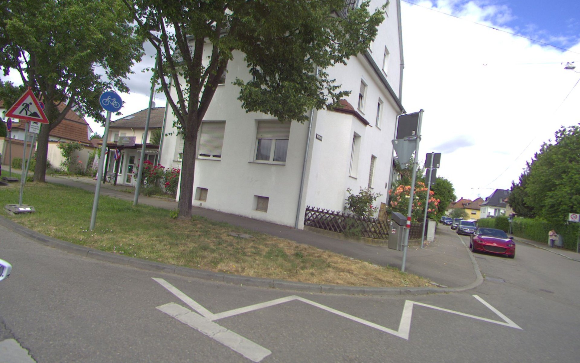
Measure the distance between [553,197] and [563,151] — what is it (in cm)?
384

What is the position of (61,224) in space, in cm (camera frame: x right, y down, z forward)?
(-504, 74, 652)

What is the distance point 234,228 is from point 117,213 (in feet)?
11.8

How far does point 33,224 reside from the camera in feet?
20.9

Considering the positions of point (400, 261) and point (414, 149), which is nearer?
point (414, 149)

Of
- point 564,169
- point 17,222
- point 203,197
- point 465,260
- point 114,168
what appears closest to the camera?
point 17,222

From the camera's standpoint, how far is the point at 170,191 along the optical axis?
1471 cm

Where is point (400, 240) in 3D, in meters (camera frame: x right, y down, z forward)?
(2.57, 1.16, 7.02)

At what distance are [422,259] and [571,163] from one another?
86.4 ft

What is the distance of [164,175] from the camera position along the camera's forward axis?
15.7 metres

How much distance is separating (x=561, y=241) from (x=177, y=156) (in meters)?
32.0

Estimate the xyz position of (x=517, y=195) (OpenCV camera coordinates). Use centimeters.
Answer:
(3151, 79, 4152)

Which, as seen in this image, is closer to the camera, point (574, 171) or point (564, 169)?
point (574, 171)

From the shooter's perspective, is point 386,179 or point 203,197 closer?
point 203,197

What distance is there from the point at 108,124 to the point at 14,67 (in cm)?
439

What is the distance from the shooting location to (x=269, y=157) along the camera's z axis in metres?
12.1

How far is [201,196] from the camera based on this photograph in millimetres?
13650

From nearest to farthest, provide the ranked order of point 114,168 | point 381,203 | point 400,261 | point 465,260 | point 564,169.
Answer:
point 400,261, point 465,260, point 381,203, point 114,168, point 564,169

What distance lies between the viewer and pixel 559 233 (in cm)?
2627

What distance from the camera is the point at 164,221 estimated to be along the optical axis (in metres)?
8.35

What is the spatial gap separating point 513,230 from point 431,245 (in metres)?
37.2

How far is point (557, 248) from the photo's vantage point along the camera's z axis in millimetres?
25190

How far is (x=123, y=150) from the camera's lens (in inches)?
828
